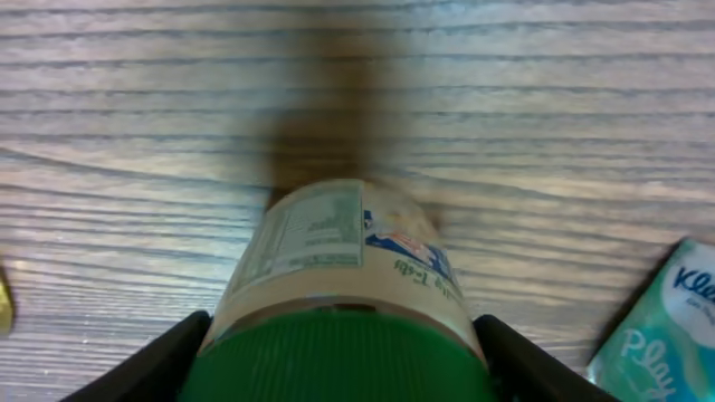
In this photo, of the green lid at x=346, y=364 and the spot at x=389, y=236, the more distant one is the spot at x=389, y=236.
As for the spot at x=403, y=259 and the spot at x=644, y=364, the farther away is the spot at x=644, y=364.
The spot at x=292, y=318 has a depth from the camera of 65 millimeters.
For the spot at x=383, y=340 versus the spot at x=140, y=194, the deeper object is the spot at x=140, y=194.
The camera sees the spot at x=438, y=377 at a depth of 60 millimeters.
